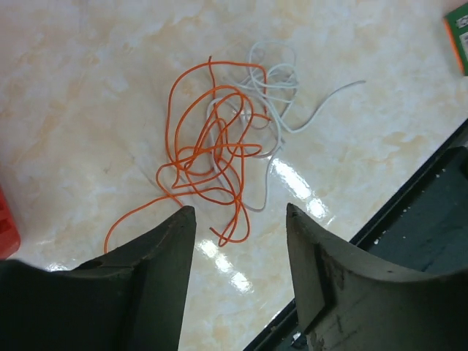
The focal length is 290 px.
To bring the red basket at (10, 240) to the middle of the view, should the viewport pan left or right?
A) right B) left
B
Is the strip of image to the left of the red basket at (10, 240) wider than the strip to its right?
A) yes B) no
B
